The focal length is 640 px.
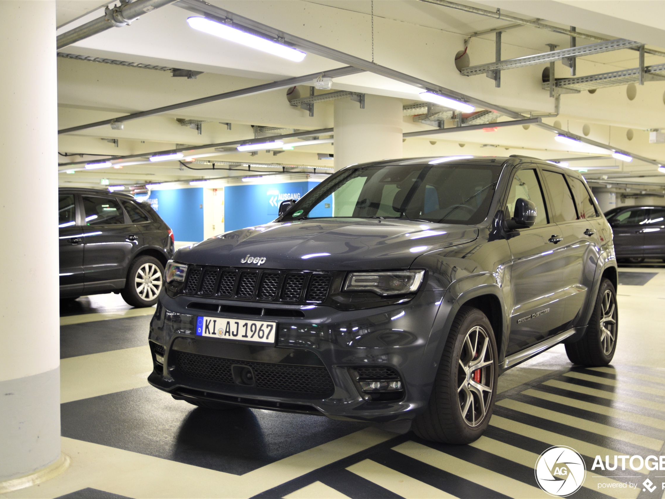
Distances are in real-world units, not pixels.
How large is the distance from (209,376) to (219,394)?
134mm

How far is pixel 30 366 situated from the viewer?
297 centimetres

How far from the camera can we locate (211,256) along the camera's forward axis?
329cm

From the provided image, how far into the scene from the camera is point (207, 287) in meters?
3.22

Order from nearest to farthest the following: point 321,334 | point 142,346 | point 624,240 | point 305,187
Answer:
point 321,334 → point 142,346 → point 624,240 → point 305,187

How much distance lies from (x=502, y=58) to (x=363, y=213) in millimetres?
6616

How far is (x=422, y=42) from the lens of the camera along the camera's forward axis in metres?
8.88

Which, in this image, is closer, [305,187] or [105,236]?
[105,236]

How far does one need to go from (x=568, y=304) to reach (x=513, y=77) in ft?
21.5

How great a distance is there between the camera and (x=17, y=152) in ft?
9.67

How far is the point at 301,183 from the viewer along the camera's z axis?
87.3ft

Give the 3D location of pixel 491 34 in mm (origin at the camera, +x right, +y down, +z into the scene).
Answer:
(2367, -3200, 9410)

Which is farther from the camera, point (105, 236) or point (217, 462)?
point (105, 236)

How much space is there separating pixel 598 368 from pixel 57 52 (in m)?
6.57

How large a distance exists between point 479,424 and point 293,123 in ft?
31.9

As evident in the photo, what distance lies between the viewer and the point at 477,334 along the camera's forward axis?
330 centimetres

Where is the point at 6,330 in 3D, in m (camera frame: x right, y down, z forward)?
(-1.47, 0.37, 2.91)

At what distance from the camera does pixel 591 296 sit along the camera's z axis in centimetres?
487

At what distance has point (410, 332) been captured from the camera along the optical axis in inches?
112

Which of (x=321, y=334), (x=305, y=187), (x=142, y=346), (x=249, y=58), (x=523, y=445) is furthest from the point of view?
(x=305, y=187)

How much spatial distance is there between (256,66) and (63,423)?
17.5 feet

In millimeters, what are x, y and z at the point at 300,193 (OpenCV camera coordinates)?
(-1322, -2304, 26091)

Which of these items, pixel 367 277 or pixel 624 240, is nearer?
pixel 367 277
